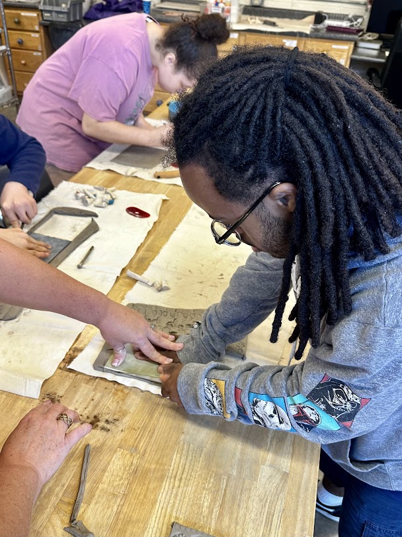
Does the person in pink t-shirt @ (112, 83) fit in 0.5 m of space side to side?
yes
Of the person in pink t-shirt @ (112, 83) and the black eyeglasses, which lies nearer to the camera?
the black eyeglasses
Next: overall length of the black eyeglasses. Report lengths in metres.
about 0.15 m
